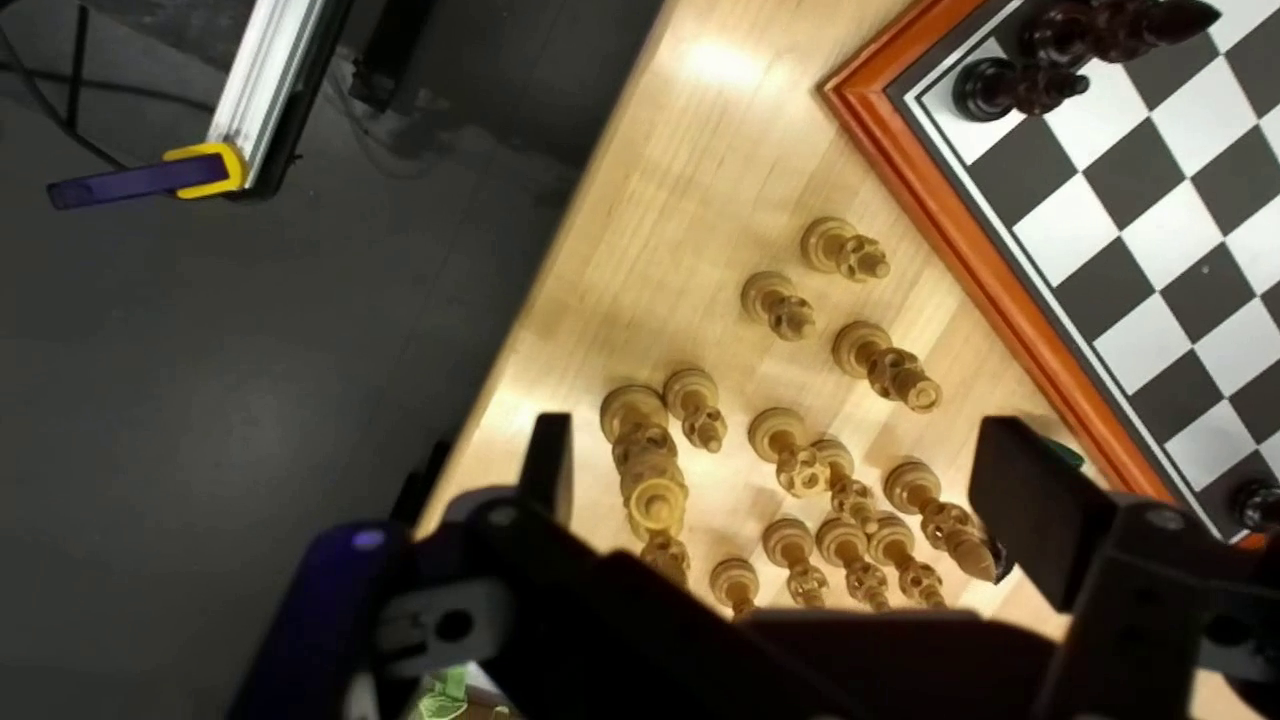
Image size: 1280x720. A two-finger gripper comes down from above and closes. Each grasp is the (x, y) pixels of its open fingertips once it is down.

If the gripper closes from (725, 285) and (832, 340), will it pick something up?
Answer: Yes

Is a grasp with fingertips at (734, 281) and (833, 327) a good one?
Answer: Yes

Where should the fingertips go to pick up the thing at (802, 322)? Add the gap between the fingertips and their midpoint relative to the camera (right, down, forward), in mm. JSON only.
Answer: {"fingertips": [[727, 310], [838, 311]], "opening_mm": 53, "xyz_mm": [67, -23, 343]}

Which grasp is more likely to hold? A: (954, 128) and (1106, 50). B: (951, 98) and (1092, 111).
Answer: B

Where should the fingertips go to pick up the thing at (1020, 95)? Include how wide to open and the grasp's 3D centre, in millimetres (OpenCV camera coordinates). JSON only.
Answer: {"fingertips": [[981, 116], [1075, 57]], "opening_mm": 42, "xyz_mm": [158, -111, 299]}

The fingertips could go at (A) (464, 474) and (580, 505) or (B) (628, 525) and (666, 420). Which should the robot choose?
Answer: B

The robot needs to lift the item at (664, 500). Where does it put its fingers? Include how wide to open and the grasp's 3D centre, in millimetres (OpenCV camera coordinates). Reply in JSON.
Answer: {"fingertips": [[596, 480], [705, 463]], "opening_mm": 48, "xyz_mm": [4, 48, 316]}

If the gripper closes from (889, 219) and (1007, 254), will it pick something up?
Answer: No

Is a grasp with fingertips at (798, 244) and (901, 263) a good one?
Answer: Yes

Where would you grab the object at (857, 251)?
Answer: [[820, 206], [880, 304]]

